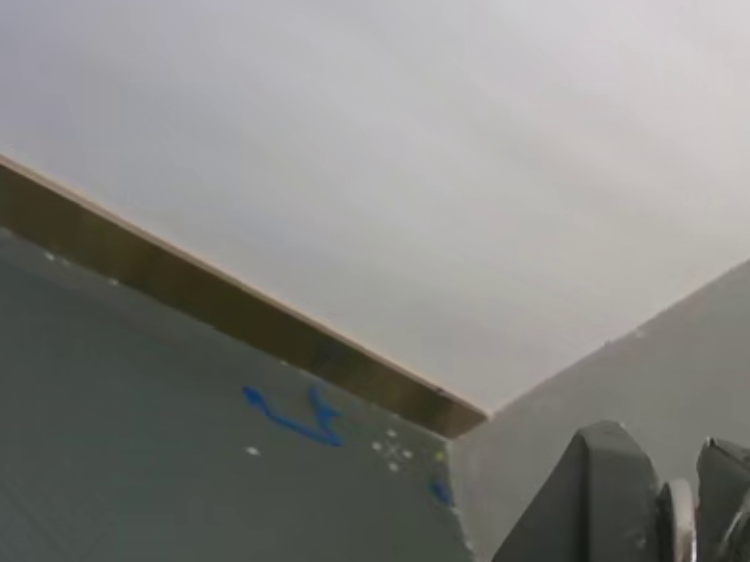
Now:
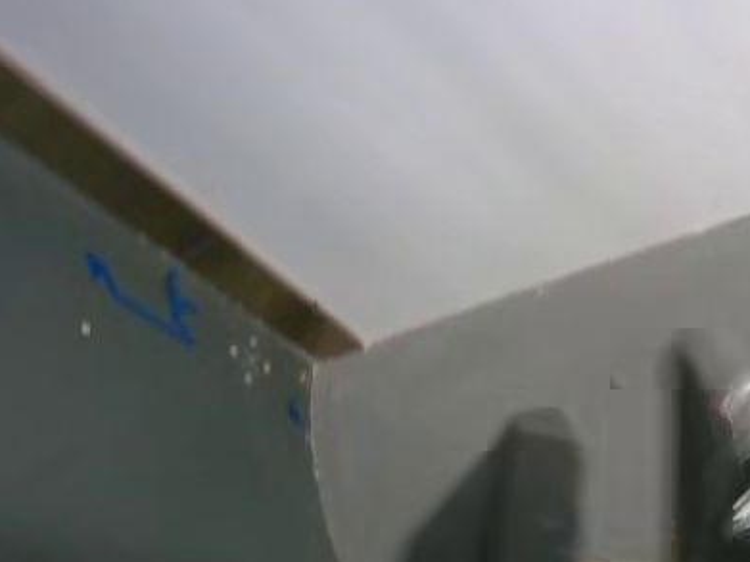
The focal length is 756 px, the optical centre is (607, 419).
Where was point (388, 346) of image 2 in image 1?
[510, 411]
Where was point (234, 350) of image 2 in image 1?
[377, 444]
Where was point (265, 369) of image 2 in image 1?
[406, 455]
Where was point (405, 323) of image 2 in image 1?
[520, 389]
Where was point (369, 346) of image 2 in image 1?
[493, 415]
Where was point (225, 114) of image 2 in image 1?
[332, 242]
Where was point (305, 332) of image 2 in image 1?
[436, 416]
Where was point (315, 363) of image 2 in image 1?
[448, 441]
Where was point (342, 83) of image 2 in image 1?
[424, 191]
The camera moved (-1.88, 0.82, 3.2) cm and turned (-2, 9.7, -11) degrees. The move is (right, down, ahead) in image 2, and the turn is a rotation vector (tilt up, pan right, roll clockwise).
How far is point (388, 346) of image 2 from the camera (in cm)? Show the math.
Same point in image 1: (510, 411)
Lens distortion: small
Without the rotation = (510, 411) rotated by (2, -9.7, 11) degrees = (382, 352)
Parallax in x = 382 - 388 = -6 px, too small to triangulate
Estimated depth ≈ 107.0 cm
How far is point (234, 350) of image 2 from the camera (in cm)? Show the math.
Same point in image 1: (377, 444)
Lens distortion: small
Without the rotation = (377, 444) rotated by (2, -9.7, 11) degrees = (231, 358)
Parallax in y = 358 - 350 = 8 px, too small to triangulate
Estimated depth ≈ 96.0 cm
